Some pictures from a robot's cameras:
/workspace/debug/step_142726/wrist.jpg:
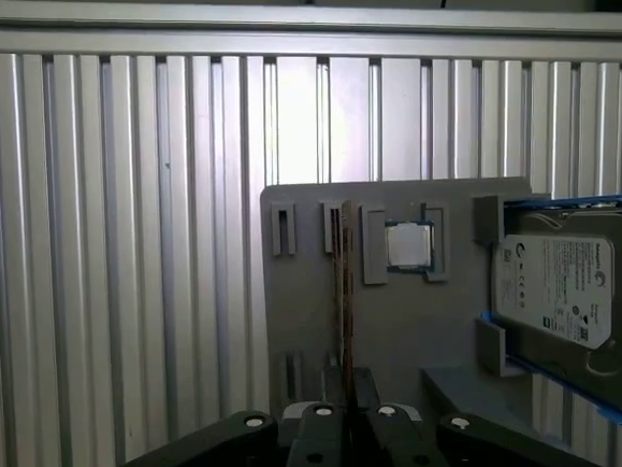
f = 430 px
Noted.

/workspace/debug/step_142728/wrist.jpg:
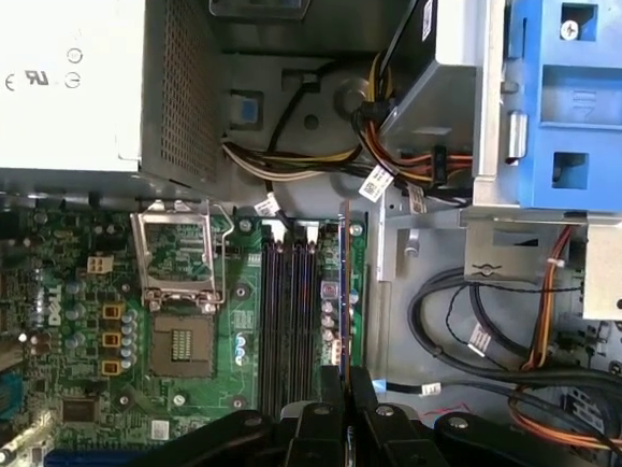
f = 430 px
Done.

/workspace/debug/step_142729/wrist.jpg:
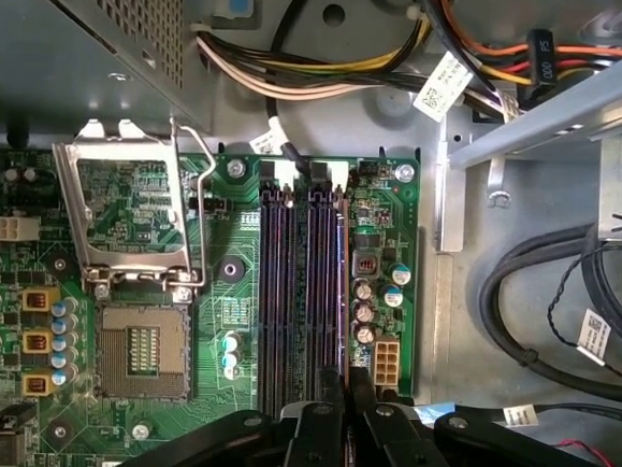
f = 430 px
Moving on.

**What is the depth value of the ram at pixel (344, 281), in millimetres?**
~173 mm.

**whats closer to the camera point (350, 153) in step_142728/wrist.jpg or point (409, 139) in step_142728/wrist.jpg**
Point (409, 139) in step_142728/wrist.jpg.

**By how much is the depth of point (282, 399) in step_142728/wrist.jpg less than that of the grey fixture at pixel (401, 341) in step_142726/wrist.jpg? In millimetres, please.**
43 mm.

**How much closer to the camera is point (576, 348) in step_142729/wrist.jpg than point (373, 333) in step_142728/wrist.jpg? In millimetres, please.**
98 mm.

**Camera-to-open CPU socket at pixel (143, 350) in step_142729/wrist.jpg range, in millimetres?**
~184 mm.

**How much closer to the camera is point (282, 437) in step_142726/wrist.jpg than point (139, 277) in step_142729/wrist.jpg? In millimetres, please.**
72 mm.

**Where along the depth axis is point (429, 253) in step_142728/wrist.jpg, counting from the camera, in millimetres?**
~292 mm.

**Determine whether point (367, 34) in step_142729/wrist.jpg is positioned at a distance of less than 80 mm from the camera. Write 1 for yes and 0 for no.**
0

